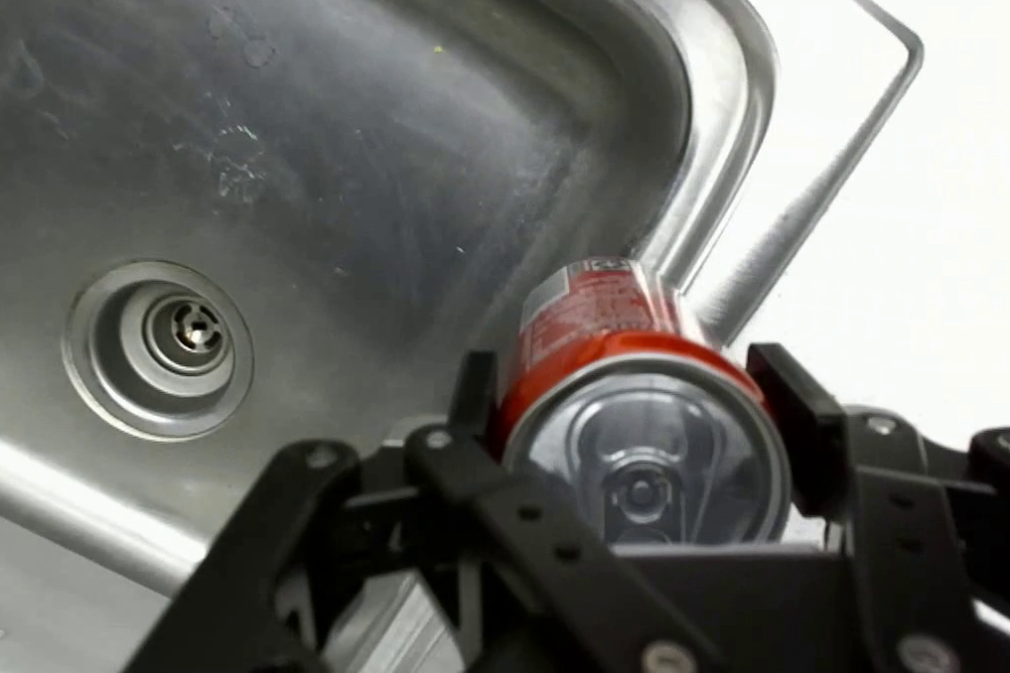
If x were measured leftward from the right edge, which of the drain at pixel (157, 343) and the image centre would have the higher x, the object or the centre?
The object.
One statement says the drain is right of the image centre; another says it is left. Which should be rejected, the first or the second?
The first.
